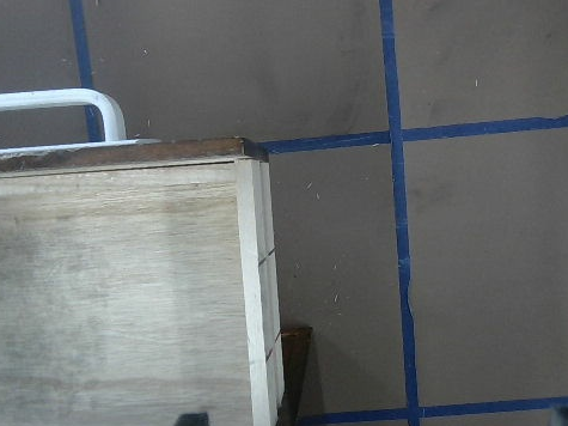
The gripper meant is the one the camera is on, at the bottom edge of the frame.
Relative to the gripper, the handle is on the left.
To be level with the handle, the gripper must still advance 150 millimeters.
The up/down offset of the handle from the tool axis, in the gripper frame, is 110 millimeters up.
